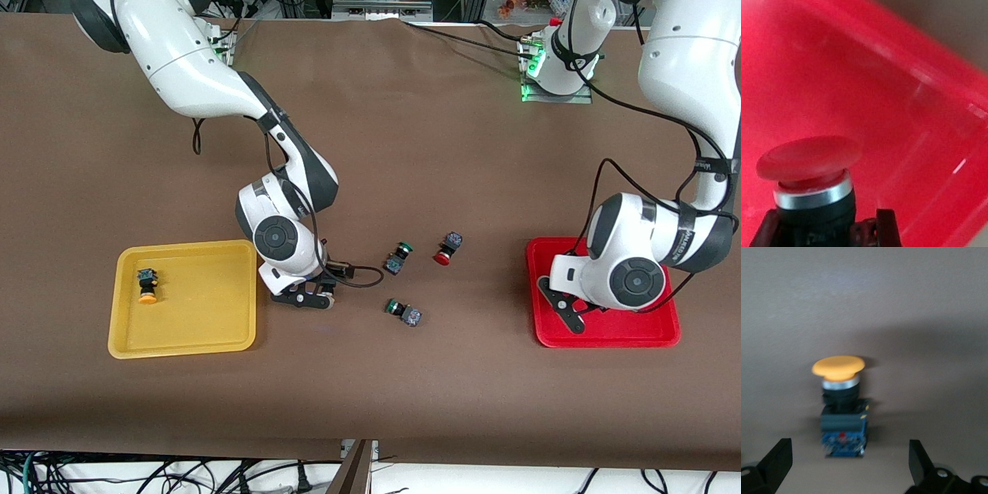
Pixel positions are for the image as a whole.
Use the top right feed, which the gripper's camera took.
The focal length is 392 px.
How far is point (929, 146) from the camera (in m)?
0.26
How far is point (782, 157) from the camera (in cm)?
16.0
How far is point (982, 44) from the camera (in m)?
0.24
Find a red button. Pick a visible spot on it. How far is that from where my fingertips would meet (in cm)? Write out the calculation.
Where the fingertips would meet: pixel (829, 231), depth ≈ 16.4 cm
Red button: pixel (808, 161), depth ≈ 15.1 cm
Ahead = object depth − fingertip depth = 15.1 − 16.4 = -1.3 cm
Right of the fingertips ≈ -0.7 cm
Down from the fingertips ≈ -3.2 cm
Total distance = √(ahead² + right² + down²) = √((-1.3)² + (-0.7)² + (-3.2)²) = 3.5 cm
